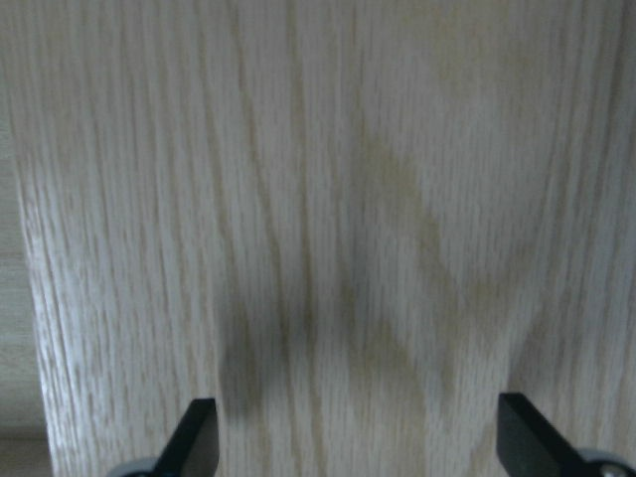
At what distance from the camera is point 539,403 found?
0.172 m

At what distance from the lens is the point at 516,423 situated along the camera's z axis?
0.130 meters

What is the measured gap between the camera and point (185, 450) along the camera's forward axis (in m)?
0.116

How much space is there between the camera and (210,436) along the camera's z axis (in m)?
0.136

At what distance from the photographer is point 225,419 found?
6.69 inches
